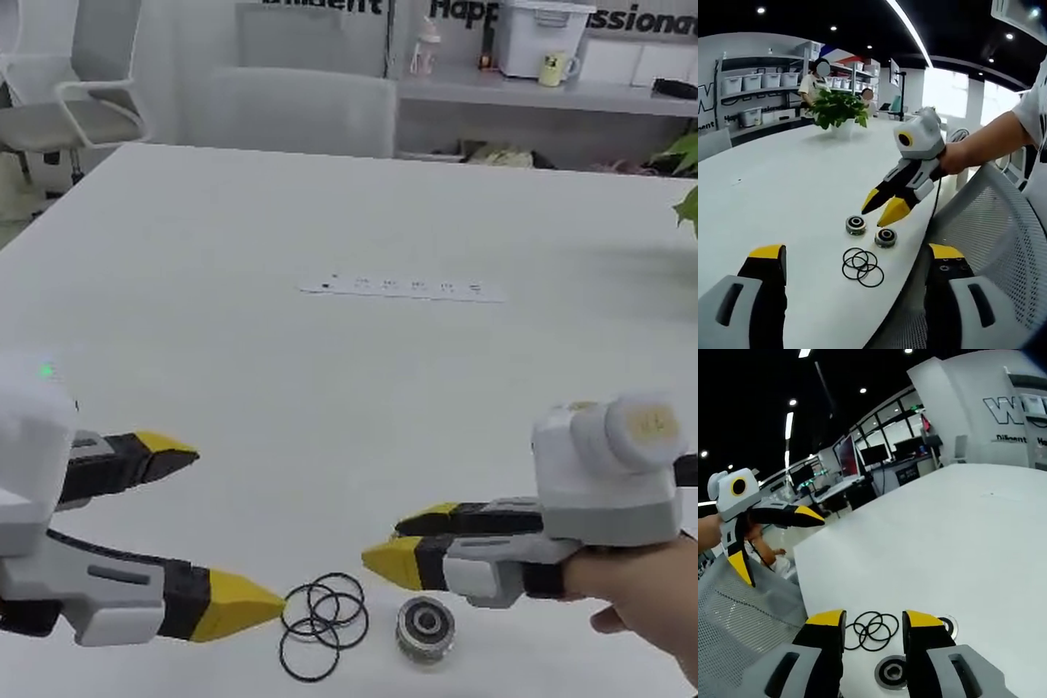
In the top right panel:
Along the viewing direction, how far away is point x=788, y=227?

Close to 28.2 centimeters.

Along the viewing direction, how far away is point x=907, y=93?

Close to 498.1 centimeters.

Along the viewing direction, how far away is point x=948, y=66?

Close to 386.6 centimeters.

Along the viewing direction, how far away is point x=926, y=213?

Close to 36.9 centimeters.

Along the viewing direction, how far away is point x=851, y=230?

Close to 28.8 centimeters.

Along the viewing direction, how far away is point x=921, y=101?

Close to 485.8 centimeters.

